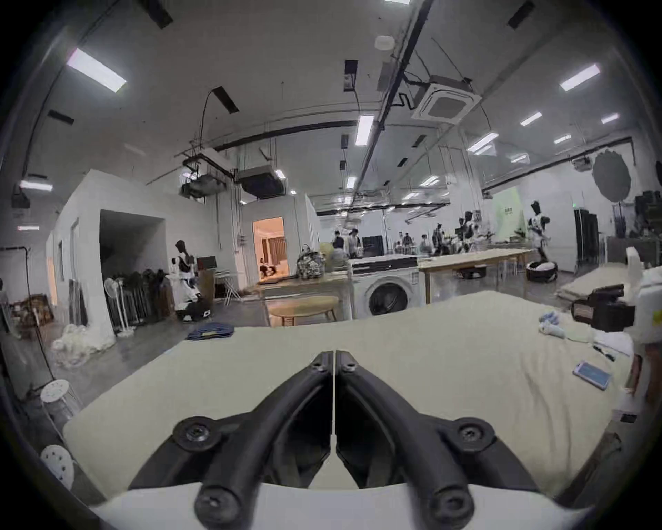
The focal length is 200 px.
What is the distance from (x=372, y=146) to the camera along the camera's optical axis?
453.9 cm

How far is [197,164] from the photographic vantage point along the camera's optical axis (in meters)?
4.263

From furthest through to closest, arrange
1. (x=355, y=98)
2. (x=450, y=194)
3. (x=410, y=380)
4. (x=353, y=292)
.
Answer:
(x=450, y=194), (x=355, y=98), (x=353, y=292), (x=410, y=380)

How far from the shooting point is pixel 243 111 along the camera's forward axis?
13.416 ft

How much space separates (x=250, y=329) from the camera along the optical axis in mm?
1068

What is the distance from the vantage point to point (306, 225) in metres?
6.513

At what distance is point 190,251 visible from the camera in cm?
461.9

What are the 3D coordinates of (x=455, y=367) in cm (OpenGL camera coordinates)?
(39.5, -32.3, -48.9)

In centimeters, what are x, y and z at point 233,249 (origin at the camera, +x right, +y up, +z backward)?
(-310.0, 49.7, -575.8)

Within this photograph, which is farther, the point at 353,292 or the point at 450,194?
the point at 450,194

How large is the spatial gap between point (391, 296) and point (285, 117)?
5.857m

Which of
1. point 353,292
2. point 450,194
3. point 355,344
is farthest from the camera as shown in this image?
point 450,194

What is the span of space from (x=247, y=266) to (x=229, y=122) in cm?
487.6

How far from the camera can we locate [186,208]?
4.461 metres

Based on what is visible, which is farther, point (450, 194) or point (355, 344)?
point (450, 194)

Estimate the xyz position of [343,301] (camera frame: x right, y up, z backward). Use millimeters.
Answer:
(114, -343, -1854)

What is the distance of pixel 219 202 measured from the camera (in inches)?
223.00

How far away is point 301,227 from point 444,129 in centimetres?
644.0

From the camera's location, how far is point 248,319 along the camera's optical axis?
3.155m

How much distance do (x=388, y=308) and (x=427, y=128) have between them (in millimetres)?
7488

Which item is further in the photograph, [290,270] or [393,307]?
[290,270]

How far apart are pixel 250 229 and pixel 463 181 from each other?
7702 millimetres

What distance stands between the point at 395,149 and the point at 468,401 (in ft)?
30.666
